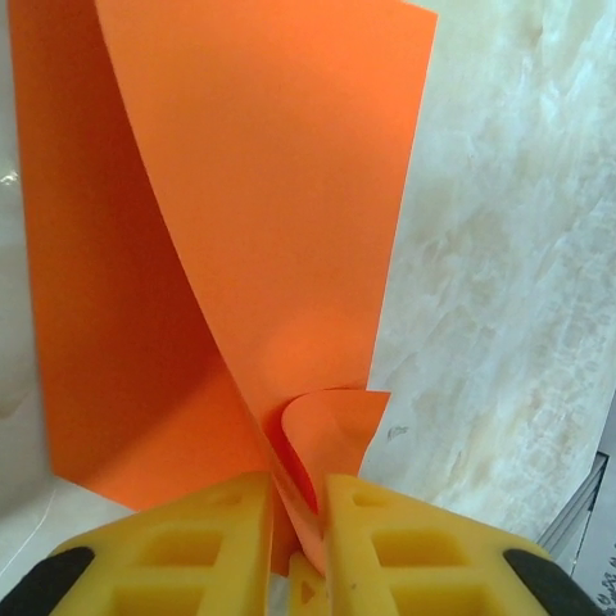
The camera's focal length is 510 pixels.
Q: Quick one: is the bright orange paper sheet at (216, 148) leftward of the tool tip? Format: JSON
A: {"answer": true}
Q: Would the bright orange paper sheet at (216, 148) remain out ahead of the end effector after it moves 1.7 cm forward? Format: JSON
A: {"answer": true}
